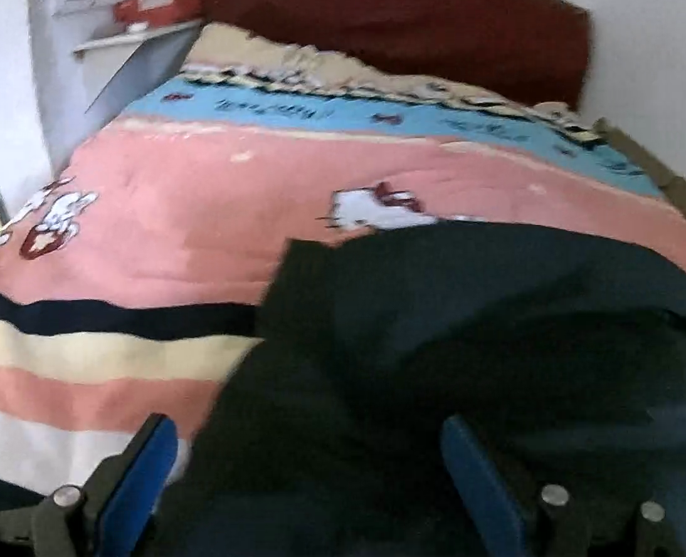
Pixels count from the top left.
sensor-to-point at <135, 257> distance	33.1 cm.
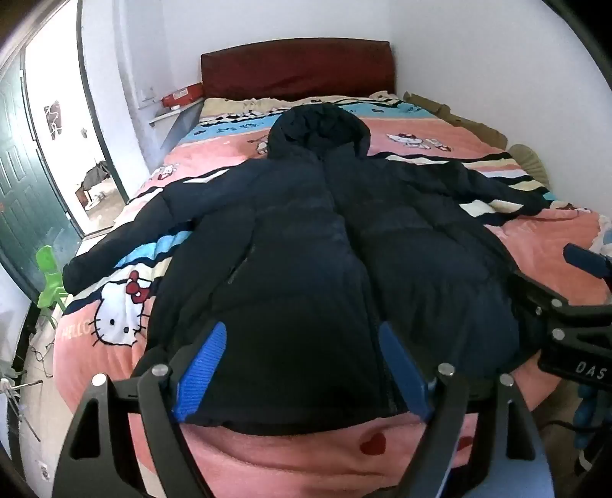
sensor-to-point at <235, 415> distance	15.6 cm.
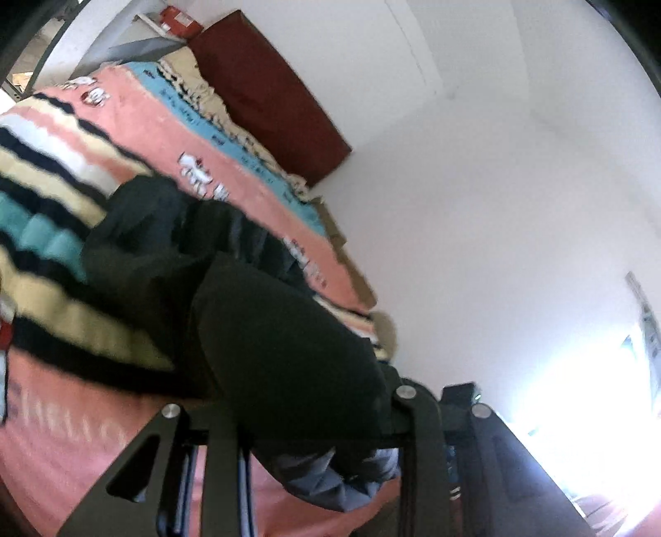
sensor-to-point at <401, 233> distance	136.9 cm.
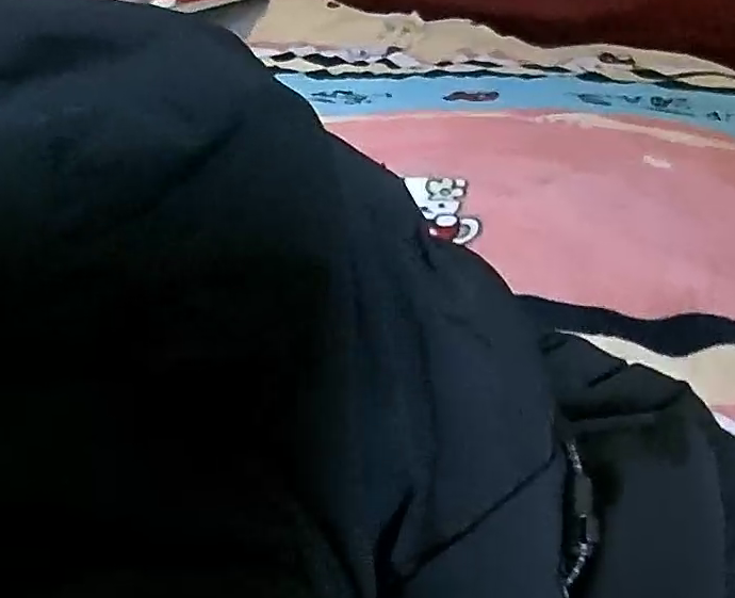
sensor-to-point at <496, 39> distance	129.5 cm.
